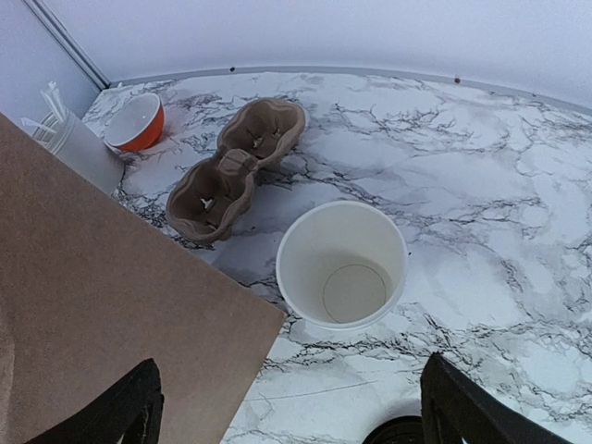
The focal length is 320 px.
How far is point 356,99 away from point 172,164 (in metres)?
0.299

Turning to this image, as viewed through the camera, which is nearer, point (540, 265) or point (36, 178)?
point (36, 178)

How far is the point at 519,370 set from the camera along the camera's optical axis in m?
0.232

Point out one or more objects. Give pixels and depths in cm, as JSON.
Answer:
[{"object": "cardboard cup carrier", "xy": [236, 166], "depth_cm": 37.0}, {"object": "orange bowl", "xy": [136, 122], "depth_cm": 51.0}]

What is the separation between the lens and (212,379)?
22.8cm

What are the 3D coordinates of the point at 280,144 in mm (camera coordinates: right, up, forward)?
(-9, 88, 371)

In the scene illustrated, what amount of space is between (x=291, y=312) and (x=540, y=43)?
0.490 metres

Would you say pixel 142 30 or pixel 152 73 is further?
pixel 152 73

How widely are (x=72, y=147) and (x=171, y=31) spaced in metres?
0.308

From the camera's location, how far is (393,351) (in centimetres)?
28.0

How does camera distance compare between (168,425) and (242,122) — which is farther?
(242,122)

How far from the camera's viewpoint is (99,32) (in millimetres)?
564

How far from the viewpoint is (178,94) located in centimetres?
56.6

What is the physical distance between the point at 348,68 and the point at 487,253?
13.73 inches

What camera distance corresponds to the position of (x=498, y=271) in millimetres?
282

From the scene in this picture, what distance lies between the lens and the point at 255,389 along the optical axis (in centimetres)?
29.8

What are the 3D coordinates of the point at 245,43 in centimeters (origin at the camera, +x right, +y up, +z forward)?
(-7.8, 31.8, 51.5)

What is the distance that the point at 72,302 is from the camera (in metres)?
0.111
